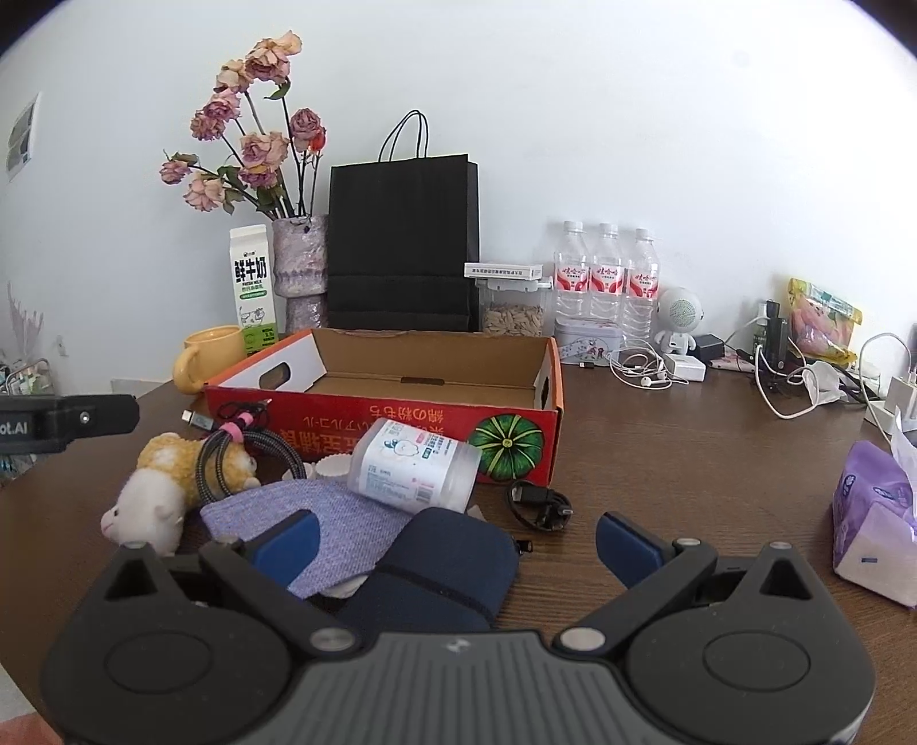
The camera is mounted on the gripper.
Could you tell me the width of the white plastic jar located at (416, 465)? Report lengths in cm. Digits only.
8.2

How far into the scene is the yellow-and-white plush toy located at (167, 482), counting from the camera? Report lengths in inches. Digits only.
9.9

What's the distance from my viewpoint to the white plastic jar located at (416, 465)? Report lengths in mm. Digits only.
275

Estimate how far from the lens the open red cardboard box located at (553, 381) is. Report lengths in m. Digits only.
0.372

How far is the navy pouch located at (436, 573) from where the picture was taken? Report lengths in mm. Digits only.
210

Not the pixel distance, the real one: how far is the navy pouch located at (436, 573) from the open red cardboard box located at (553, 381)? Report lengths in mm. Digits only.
219

